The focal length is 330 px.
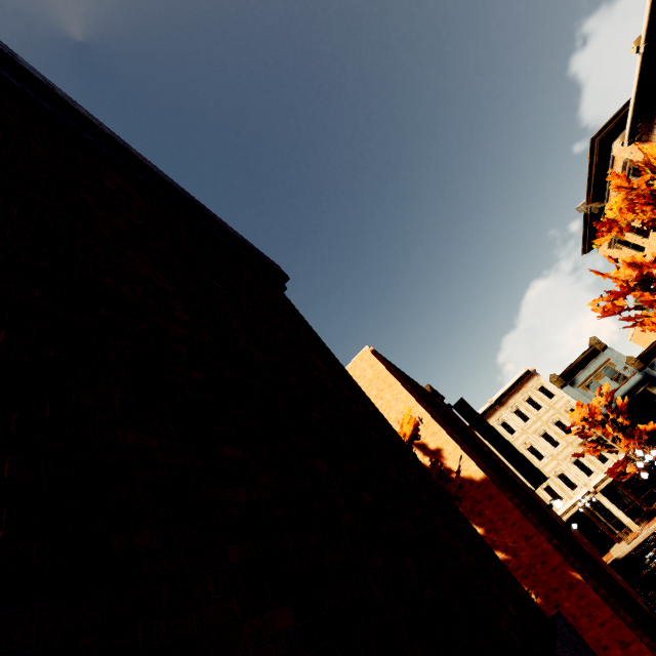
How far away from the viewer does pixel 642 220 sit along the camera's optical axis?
38.7ft

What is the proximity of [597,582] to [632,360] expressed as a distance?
93.9ft

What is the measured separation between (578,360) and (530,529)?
1122 inches

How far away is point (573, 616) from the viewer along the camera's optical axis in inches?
299

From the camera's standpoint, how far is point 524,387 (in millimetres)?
32812

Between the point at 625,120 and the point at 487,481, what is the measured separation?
22.0 m

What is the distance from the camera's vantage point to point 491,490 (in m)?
9.37

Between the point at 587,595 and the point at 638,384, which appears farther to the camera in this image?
the point at 638,384

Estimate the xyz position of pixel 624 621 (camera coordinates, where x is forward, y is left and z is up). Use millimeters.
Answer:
(7293, -6598, -6529)

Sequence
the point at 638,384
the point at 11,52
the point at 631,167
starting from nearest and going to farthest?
1. the point at 11,52
2. the point at 631,167
3. the point at 638,384

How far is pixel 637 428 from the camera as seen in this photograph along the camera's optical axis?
24.9 metres

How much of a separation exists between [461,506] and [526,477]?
25.5ft

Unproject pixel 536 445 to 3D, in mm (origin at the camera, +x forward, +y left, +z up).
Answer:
(30578, -19446, -10941)

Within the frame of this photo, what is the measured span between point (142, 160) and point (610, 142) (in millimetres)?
24762

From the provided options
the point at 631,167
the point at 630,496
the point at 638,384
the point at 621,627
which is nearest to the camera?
the point at 621,627

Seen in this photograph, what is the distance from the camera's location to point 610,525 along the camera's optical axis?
23.9 m

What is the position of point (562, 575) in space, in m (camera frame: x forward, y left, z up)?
(7.95, -5.67, -6.00)

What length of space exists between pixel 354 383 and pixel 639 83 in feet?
68.9

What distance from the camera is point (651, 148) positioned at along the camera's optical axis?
12375mm

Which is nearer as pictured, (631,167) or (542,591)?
(542,591)

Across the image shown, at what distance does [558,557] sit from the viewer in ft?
26.6

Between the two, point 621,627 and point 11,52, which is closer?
point 11,52

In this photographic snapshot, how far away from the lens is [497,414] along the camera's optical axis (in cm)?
3319
